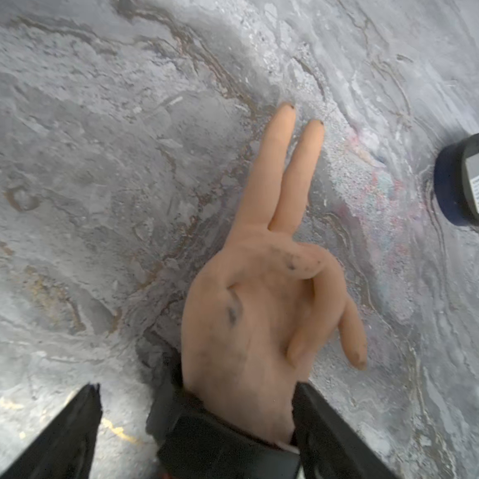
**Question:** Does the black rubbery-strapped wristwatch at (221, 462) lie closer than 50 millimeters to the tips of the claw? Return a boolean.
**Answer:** true

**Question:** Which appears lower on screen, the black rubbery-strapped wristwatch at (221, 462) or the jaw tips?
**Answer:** the black rubbery-strapped wristwatch at (221, 462)

